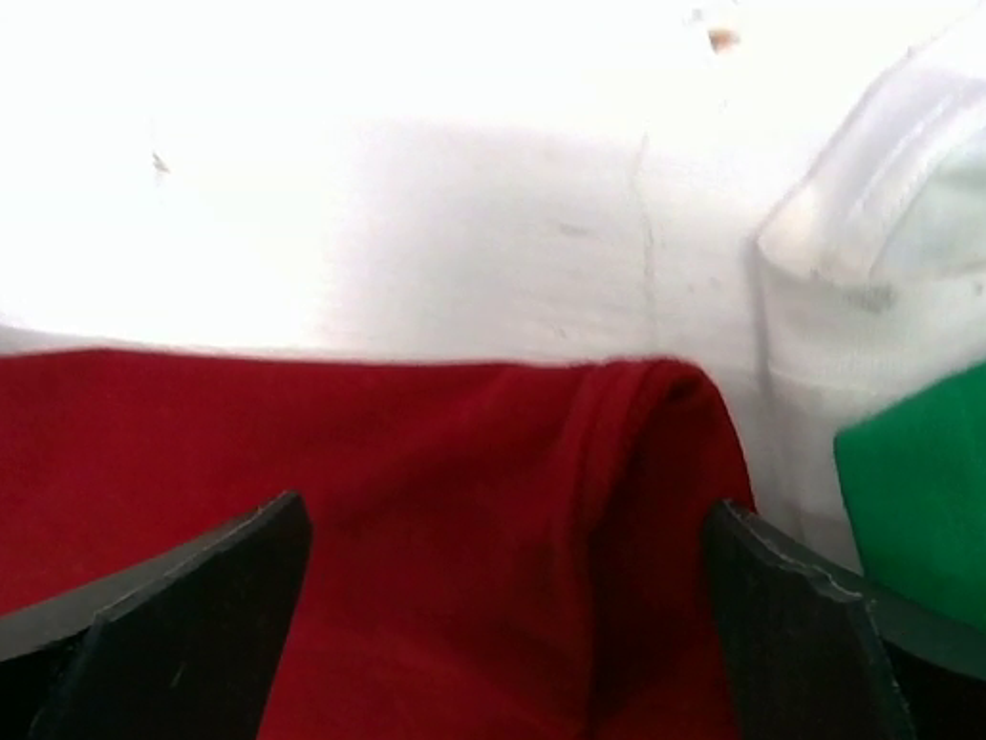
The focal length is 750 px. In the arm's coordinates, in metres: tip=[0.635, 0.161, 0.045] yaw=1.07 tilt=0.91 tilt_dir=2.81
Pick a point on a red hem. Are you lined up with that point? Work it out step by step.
Red hem: pixel (402, 498)
Where the gripper would land if lowered vertically: (511, 512)
Error right in the picture ≈ -0.025 m
Error up in the picture ≈ 0.001 m
Picture right, in the arm's axes = (cos(yaw), sin(yaw)) = (cos(1.07), sin(1.07)) = (0.480, 0.877)
Picture up, in the arm's axes = (-sin(yaw), cos(yaw)) = (-0.877, 0.480)
Move = error right × picture right + error up × picture up = -0.025 × (0.480, 0.877) + 0.001 × (-0.877, 0.480) = (-0.013, -0.021) m
Goal = tip + move = (0.635, 0.161) + (-0.013, -0.021) = (0.622, 0.140) m
Length of the move = √((-0.013)² + (-0.021)²) = 0.025 m
Lined up (within 0.02 m)? 0.025 ≥ 0.02, so no
